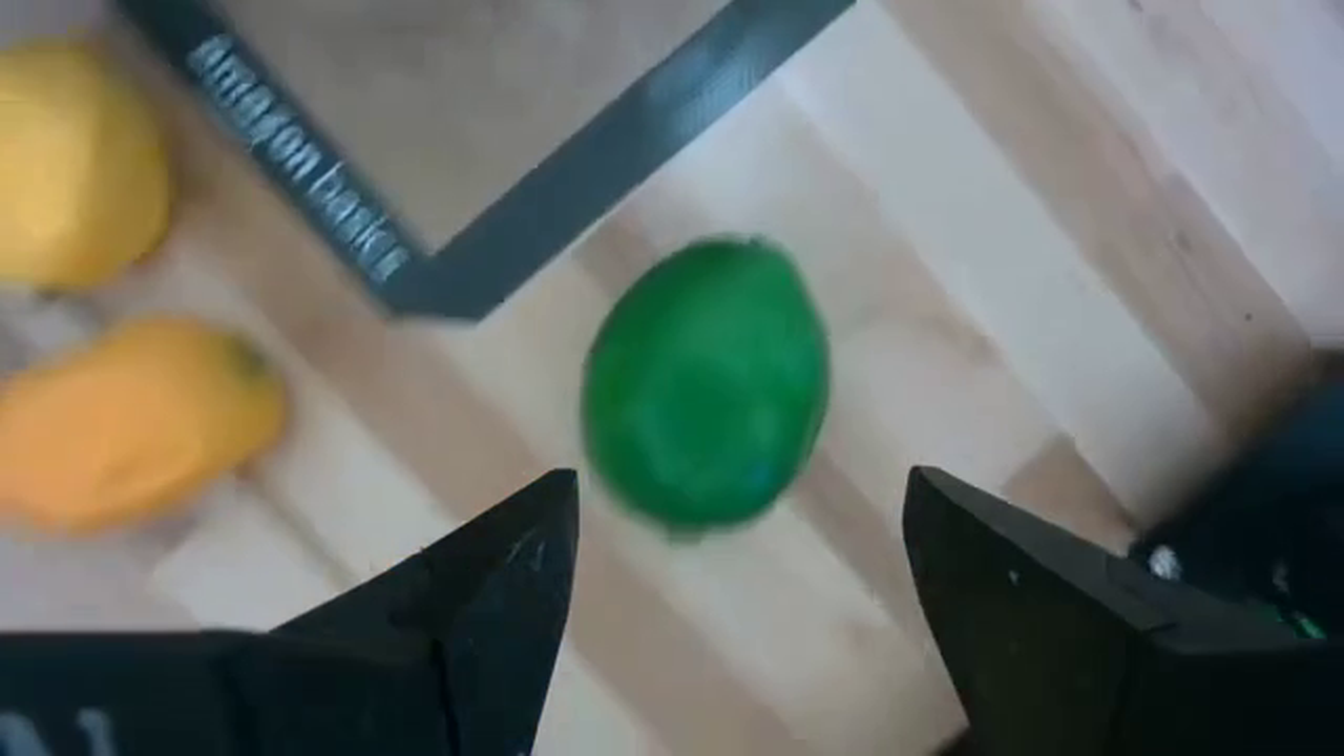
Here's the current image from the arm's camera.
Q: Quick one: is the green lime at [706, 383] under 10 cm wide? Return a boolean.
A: True
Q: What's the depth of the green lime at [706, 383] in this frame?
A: I'd estimate 17.8 cm.
